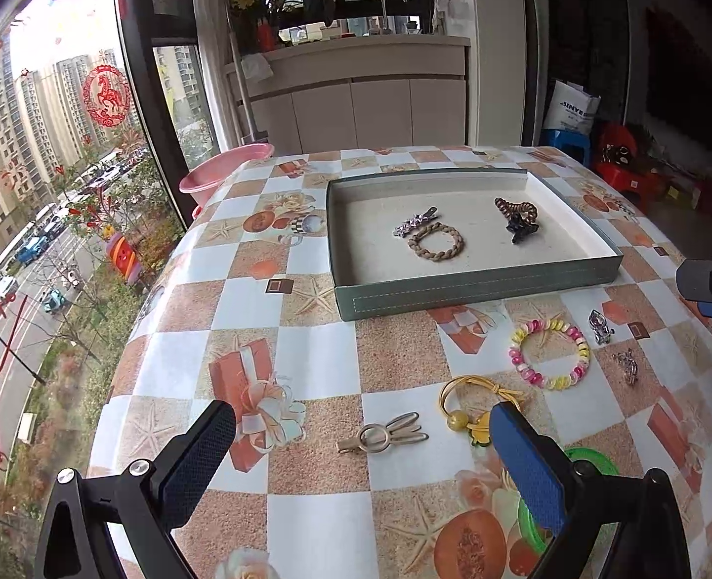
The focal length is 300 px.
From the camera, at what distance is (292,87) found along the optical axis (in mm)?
1227

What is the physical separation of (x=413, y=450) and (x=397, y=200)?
30.5 cm

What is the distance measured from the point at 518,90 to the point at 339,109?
2.957 feet

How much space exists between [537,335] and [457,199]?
8.91 inches

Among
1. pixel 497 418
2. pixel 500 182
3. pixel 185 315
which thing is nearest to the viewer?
pixel 497 418

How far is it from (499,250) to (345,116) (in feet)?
4.522

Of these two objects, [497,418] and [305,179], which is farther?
[305,179]

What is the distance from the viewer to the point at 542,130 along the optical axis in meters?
1.307

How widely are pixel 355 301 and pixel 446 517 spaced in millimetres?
162

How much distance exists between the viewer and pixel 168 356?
0.730ft

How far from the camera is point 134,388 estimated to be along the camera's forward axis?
0.648 ft

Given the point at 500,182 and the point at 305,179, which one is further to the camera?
the point at 305,179

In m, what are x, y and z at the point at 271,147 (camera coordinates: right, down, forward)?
(-0.325, -0.549, 1.052)

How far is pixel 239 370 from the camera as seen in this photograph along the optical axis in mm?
214

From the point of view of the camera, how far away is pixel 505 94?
1.138 metres

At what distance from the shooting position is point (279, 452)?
0.551 feet

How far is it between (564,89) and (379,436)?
1.840m

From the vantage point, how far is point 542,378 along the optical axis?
0.178 metres

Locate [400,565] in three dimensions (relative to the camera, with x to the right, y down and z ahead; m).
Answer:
(0.024, 0.146, 0.111)

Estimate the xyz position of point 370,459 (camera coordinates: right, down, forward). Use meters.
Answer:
(0.008, 0.101, 0.162)

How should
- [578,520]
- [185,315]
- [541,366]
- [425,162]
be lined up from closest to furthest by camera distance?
1. [578,520]
2. [541,366]
3. [185,315]
4. [425,162]

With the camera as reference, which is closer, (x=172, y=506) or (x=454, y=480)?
(x=172, y=506)

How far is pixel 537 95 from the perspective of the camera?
110.1cm
